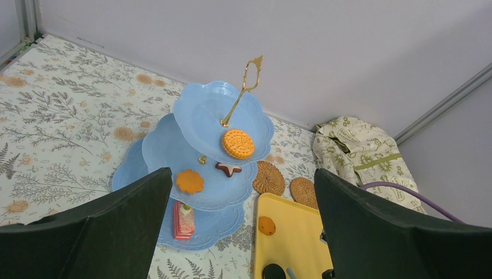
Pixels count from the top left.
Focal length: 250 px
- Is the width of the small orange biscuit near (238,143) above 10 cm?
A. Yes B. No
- B. No
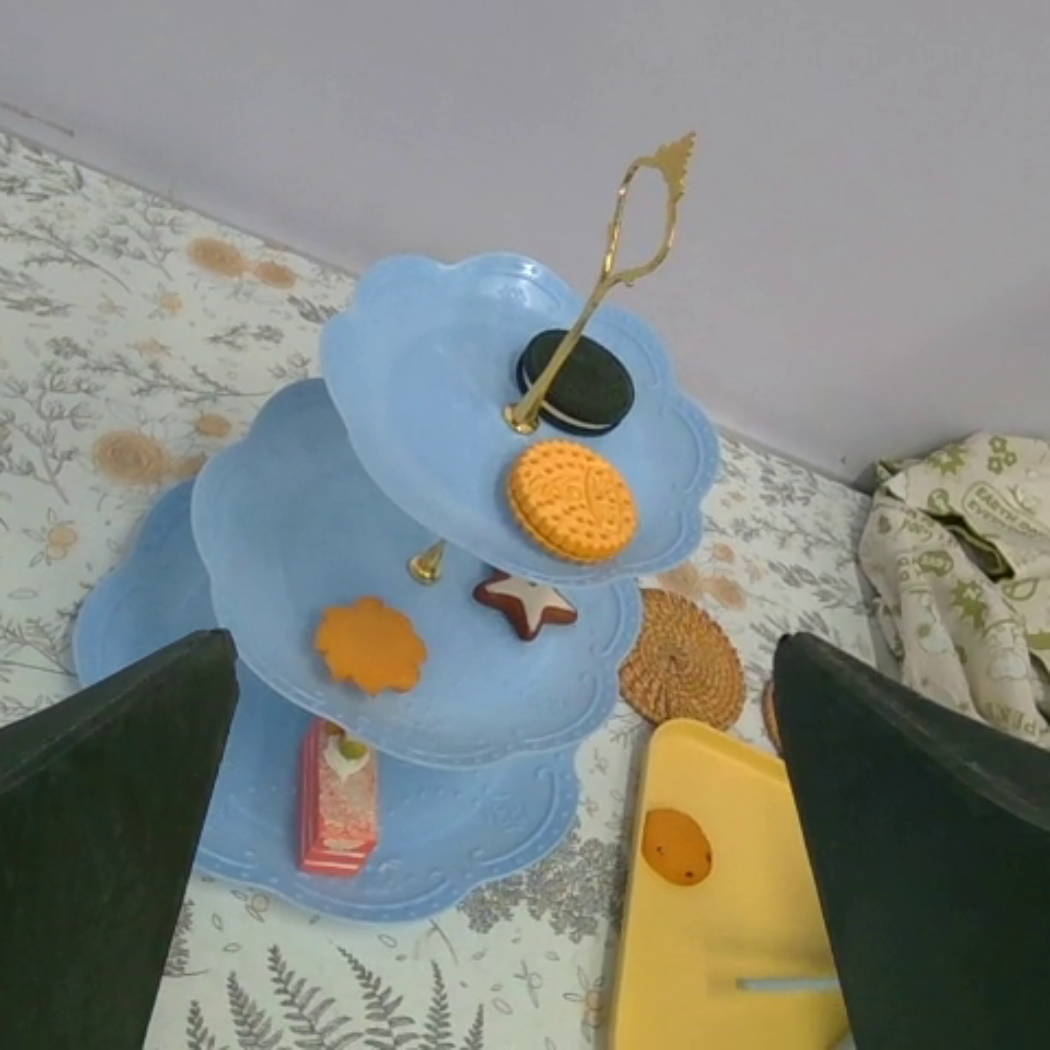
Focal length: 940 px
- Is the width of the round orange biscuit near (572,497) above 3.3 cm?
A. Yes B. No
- A. Yes
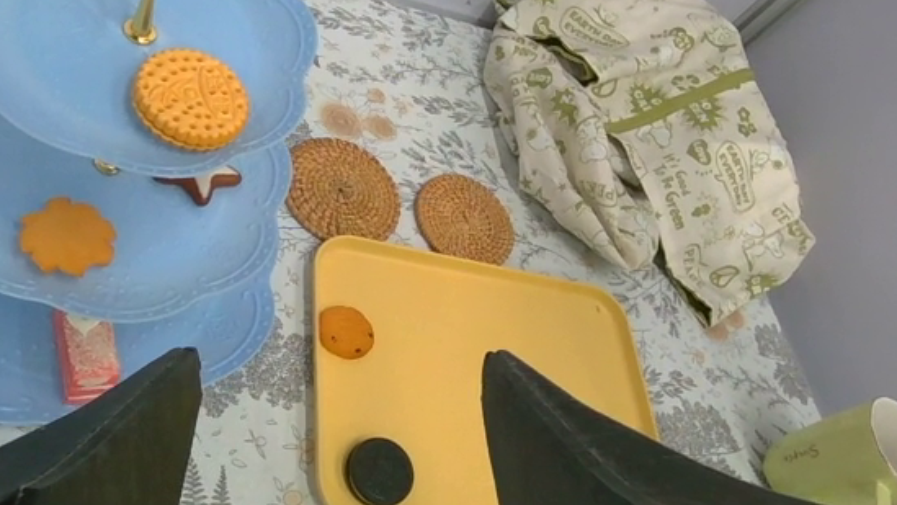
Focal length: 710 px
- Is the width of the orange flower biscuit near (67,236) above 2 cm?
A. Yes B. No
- A. Yes
